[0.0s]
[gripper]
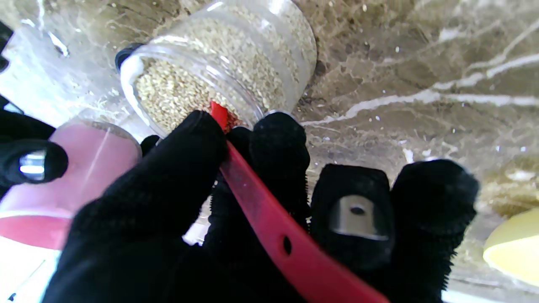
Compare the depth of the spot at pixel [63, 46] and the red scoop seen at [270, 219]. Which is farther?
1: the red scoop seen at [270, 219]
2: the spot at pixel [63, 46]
2: the spot at pixel [63, 46]
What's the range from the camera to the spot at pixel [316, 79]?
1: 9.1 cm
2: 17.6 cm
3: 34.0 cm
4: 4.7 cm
2: 17.6 cm
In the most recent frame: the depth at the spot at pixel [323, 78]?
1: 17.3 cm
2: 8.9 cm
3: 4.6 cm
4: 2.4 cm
1: 17.3 cm
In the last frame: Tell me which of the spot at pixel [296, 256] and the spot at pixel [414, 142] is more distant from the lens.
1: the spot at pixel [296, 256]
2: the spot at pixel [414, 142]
2: the spot at pixel [414, 142]
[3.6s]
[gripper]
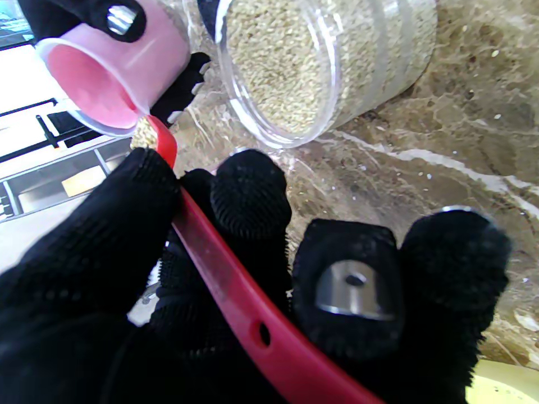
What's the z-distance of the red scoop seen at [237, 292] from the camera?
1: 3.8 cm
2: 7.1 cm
2: 7.1 cm
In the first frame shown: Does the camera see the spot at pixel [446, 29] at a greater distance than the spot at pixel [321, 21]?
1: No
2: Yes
1: No
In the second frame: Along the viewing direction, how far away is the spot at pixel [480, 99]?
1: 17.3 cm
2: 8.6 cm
1: 17.3 cm
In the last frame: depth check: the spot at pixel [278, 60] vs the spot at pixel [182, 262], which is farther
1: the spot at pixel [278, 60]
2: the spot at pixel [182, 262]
1: the spot at pixel [278, 60]
